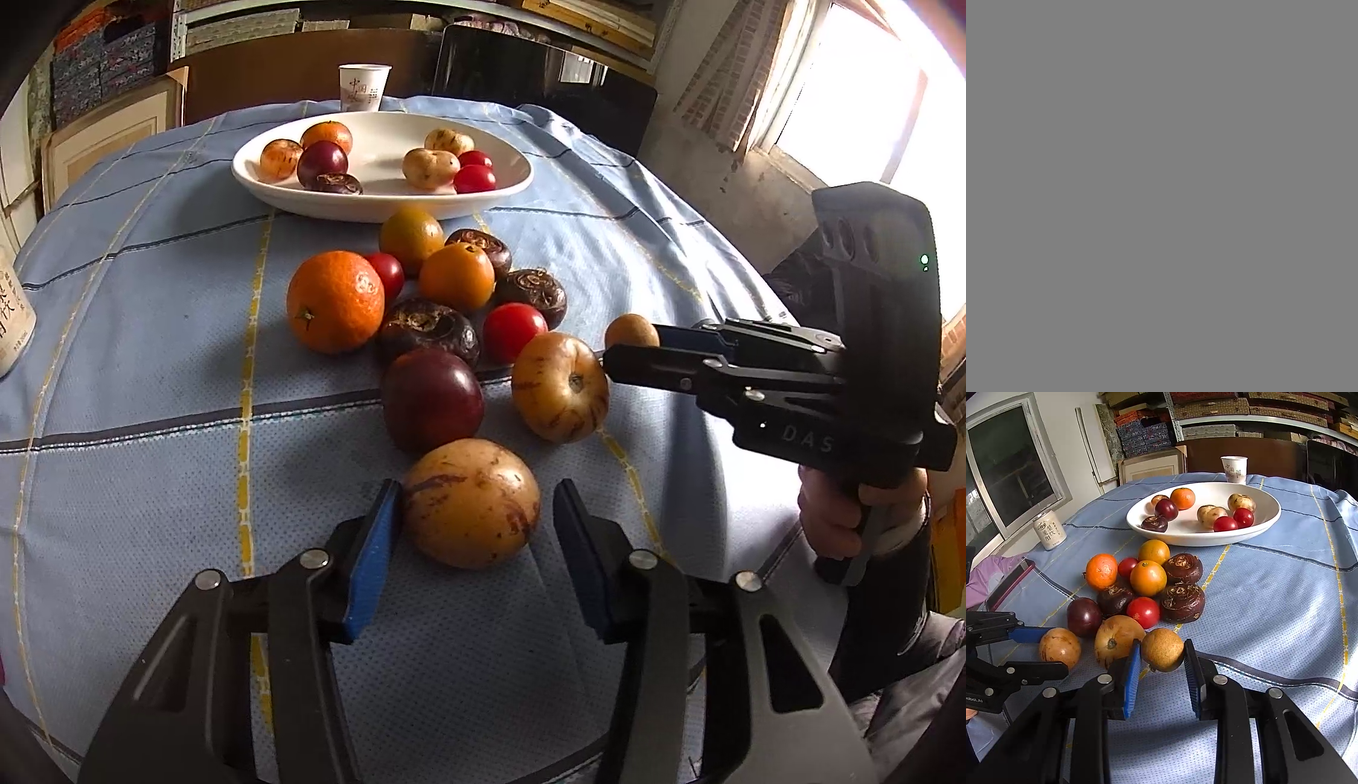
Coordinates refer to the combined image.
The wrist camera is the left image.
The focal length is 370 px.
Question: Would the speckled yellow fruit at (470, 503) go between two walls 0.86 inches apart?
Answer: No.

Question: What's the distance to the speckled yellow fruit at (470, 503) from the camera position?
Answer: Around 10.4 centimetres.

